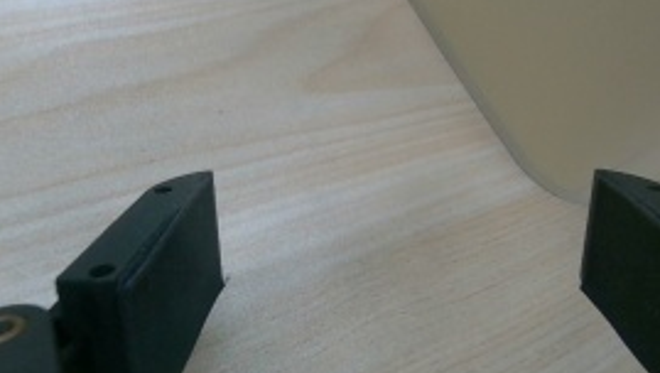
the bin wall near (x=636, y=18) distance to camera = 11.8 cm
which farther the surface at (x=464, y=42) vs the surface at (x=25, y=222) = the surface at (x=464, y=42)
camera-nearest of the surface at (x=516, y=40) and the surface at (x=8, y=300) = the surface at (x=8, y=300)
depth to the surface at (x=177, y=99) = 14.4 cm
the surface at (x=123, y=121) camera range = 13.7 cm
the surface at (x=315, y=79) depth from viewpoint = 15.9 cm
